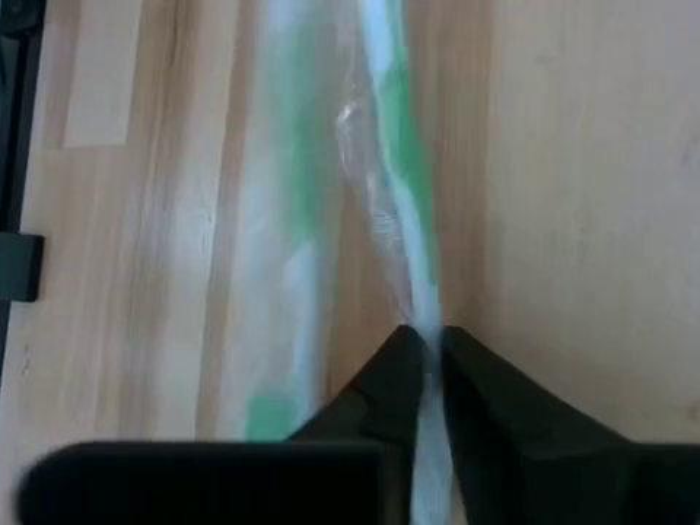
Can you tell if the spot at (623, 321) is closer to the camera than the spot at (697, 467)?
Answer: No
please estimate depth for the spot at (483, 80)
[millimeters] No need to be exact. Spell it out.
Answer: One hundred fourteen millimetres
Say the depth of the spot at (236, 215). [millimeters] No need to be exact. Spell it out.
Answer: One hundred forty-six millimetres
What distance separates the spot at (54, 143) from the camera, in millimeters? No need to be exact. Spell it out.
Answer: One hundred ninety millimetres
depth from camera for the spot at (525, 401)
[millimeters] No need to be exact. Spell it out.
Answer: Sixty-seven millimetres
